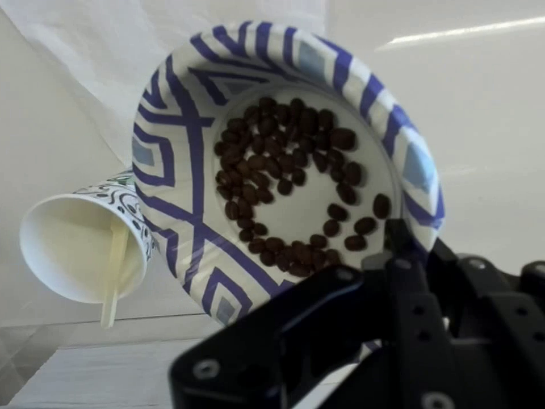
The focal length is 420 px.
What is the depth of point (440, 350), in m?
0.085
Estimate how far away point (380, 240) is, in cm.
18.7
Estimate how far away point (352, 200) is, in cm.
18.8
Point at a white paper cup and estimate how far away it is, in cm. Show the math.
Position in the image: (67, 222)
Opposite edges: (70, 193), (104, 292)
Size in pixels = sqrt((104 - 70)^2 + (292 - 193)^2) = 105 px
True size: about 8.4 cm
Depth = focal length * true size / size in pixels = 420 * 8.4 / 105 = 33.6 cm
